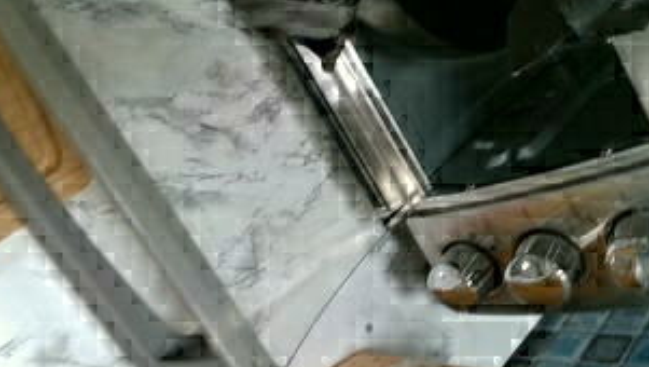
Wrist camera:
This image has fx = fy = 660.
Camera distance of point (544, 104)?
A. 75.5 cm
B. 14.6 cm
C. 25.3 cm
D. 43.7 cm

D

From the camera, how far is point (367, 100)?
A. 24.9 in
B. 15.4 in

B

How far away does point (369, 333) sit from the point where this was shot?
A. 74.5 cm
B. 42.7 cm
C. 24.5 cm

B

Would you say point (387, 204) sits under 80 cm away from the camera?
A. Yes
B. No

A

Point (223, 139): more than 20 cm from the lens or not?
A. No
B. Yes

B

